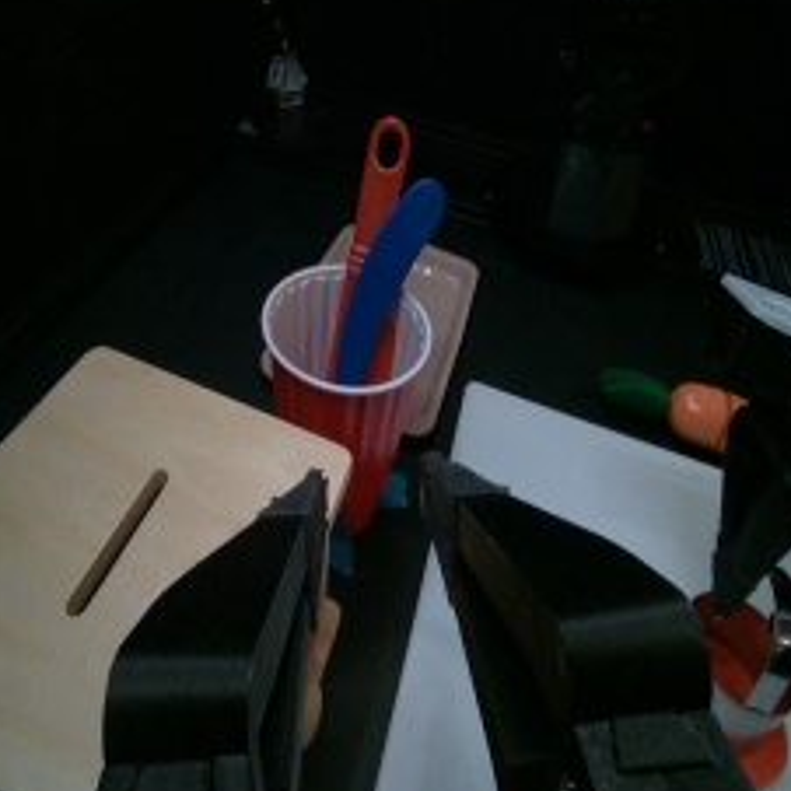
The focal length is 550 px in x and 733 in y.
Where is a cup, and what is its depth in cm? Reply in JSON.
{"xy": [299, 313], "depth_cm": 35.0}
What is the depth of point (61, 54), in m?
0.439
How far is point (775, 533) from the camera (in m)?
0.242
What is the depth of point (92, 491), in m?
0.234
